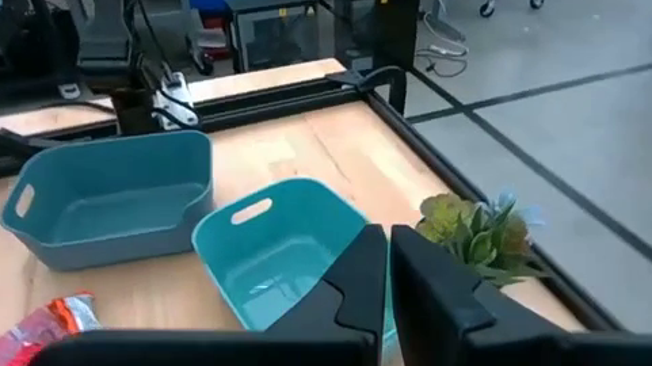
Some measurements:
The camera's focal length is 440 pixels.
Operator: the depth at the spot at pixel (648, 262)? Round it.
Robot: 1.6 metres
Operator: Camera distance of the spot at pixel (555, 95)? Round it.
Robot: 2.6 metres
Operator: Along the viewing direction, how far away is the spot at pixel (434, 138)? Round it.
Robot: 2.3 metres
